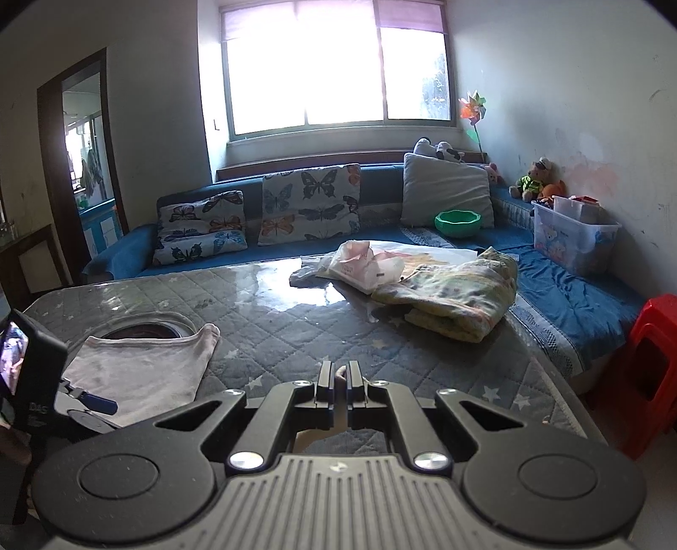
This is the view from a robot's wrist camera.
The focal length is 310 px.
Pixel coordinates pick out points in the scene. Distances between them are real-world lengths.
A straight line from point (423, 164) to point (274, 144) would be 1.3 meters long.
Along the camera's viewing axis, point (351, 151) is 2.3 meters out.
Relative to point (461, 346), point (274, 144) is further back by 2.0 meters.
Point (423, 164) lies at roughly 1.8 meters from the camera.
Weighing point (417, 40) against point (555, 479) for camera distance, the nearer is point (555, 479).
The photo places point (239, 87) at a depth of 2.2 meters.
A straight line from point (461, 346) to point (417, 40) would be 3.0 meters long.
